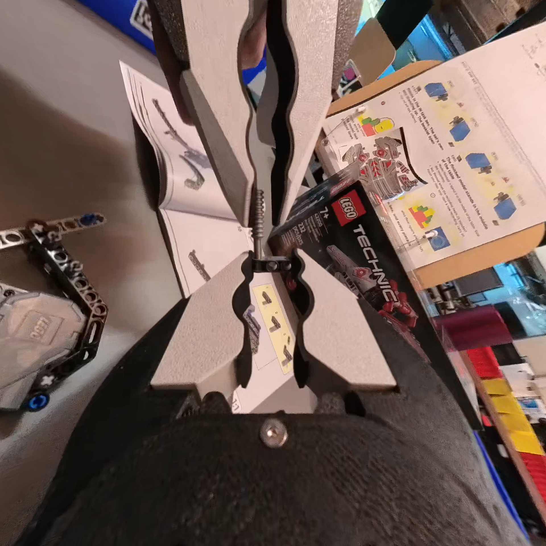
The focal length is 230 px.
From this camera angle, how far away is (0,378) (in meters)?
0.09

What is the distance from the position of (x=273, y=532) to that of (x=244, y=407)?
0.18 m

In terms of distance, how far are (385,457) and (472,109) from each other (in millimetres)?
496

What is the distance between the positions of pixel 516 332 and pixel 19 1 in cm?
65.7

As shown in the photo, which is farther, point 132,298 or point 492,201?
point 492,201

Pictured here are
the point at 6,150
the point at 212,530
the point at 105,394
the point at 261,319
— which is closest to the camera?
the point at 212,530

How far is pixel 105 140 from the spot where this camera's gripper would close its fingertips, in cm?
18.3

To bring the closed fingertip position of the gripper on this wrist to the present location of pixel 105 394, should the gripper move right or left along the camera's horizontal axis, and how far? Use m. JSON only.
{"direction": "left", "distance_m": 0.044}

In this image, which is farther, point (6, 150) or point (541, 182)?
point (541, 182)

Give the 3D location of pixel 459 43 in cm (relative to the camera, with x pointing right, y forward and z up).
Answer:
(345.1, 423.4, 425.0)

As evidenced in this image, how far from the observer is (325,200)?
27.2 cm

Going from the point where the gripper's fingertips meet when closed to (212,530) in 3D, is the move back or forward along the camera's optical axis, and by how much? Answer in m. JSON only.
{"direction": "back", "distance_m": 0.115}

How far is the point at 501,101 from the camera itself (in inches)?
13.39

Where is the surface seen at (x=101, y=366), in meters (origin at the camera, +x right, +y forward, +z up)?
(-0.103, 0.137, -0.056)

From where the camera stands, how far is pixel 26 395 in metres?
0.10

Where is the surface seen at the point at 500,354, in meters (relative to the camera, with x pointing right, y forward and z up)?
(1.931, 1.941, -0.688)

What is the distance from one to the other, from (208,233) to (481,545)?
24.4 cm

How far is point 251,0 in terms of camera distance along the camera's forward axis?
0.08m

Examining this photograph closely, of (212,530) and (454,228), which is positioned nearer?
(212,530)

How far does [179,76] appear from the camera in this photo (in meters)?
0.09

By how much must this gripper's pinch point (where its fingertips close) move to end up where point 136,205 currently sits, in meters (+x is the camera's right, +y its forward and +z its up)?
(-0.117, 0.043, 0.043)

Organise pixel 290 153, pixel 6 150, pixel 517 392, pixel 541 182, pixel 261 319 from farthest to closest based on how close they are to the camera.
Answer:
pixel 517 392, pixel 541 182, pixel 261 319, pixel 6 150, pixel 290 153

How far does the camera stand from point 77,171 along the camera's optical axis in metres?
0.17

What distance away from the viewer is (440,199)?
340mm

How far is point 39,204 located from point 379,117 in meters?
0.44

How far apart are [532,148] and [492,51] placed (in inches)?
6.63

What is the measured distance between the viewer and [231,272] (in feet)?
0.36
